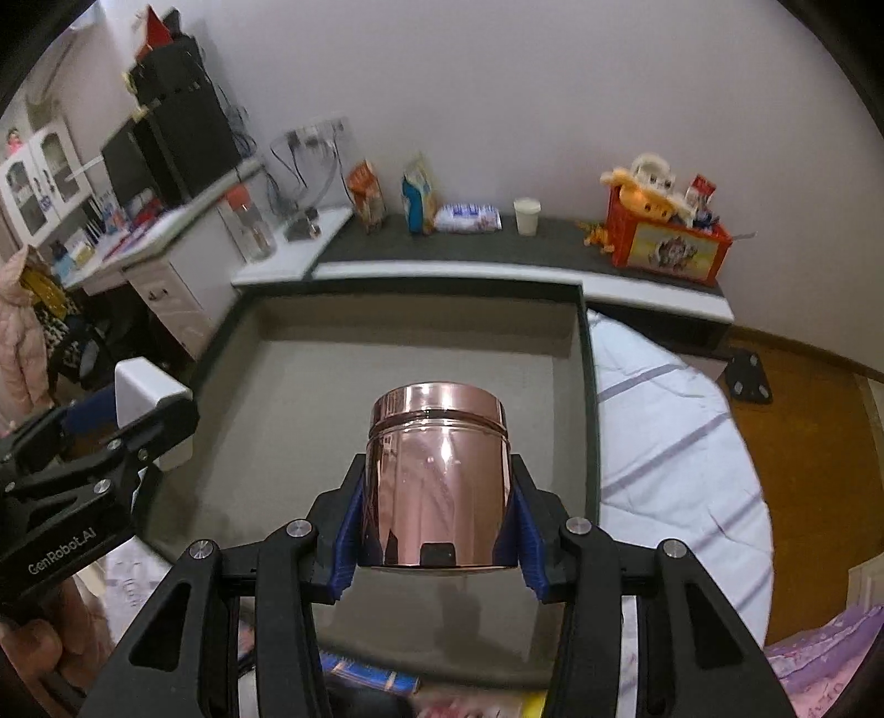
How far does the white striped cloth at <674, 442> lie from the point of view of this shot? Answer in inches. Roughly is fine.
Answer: 7 in.
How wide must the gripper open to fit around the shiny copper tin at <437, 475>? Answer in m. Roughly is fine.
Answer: 0.04 m.
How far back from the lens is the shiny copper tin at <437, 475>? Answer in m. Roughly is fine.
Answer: 0.09 m.
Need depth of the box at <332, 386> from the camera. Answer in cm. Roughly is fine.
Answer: 26 cm.
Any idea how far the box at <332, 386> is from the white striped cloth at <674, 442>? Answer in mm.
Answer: 256 mm.
